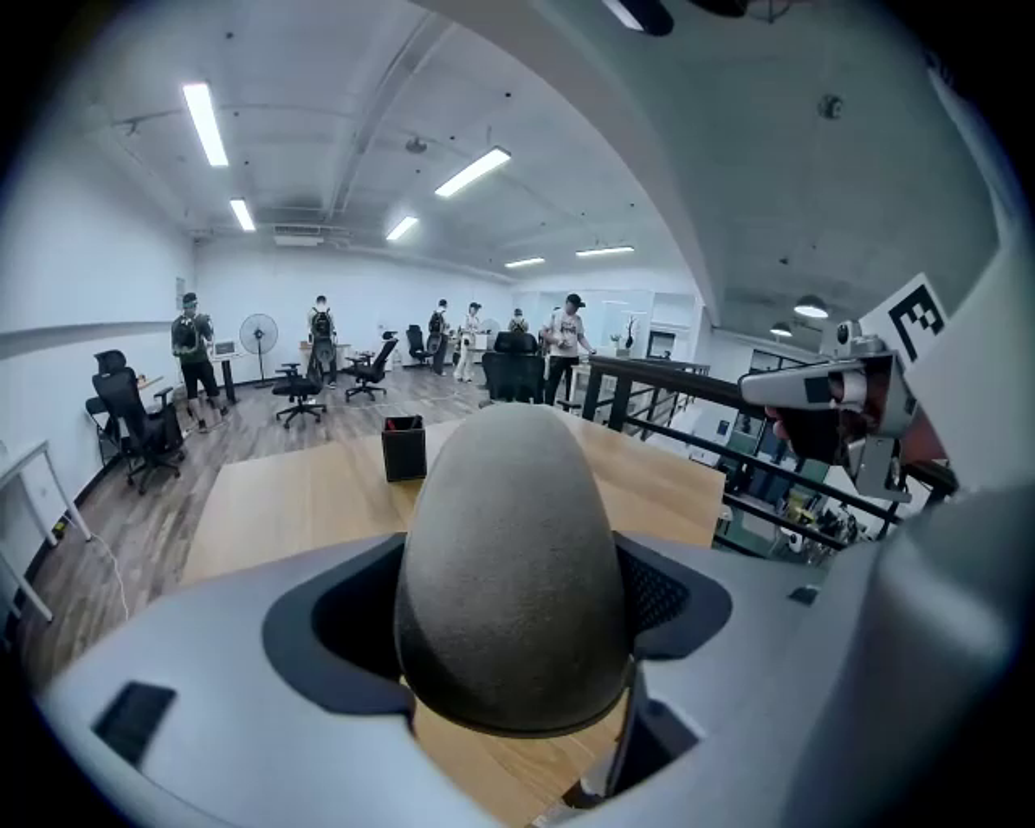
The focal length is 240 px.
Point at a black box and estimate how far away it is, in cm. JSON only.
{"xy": [405, 450], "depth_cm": 47.5}
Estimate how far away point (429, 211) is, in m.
3.817
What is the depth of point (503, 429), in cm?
11.0
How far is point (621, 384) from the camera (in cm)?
99.4
